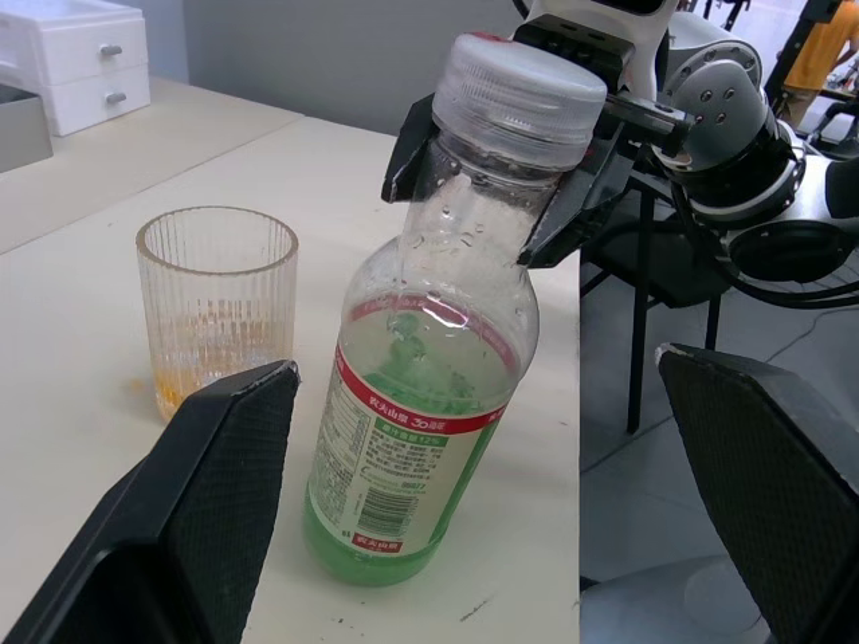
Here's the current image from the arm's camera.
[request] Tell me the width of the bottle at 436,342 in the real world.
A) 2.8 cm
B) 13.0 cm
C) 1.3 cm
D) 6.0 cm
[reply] D)
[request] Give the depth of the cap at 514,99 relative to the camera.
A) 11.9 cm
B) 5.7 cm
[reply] A)
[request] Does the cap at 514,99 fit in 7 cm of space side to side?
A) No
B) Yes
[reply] B)
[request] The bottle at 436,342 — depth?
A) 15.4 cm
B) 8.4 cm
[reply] A)
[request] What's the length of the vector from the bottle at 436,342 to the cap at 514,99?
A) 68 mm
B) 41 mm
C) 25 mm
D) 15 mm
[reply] A)
